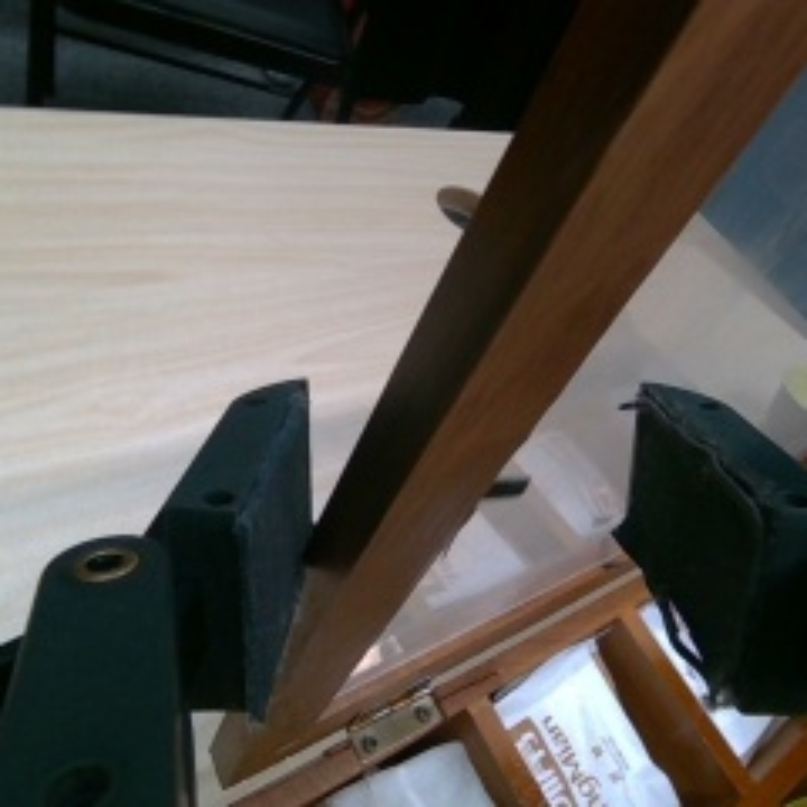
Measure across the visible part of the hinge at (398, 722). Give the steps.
Actual span ≈ 2.3 cm
Edges: (355, 746), (435, 703)
Span in the image = √((435 - 355)² + (746 - 703)²) = 91 px
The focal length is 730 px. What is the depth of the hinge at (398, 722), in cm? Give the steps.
Distance = focal length · actual span / span in the image = 730 · 2.3 / 91 = 18.5 cm
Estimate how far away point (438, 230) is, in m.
0.417
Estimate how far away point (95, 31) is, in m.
1.226
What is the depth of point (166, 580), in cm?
6.6
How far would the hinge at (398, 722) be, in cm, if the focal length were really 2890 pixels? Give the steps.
Distance = focal length · actual span / span in the image = 2890 · 2.3 / 91 = 73.0 cm
